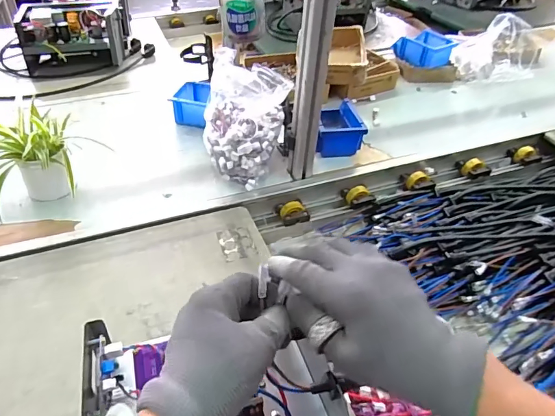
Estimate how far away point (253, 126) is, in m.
0.758
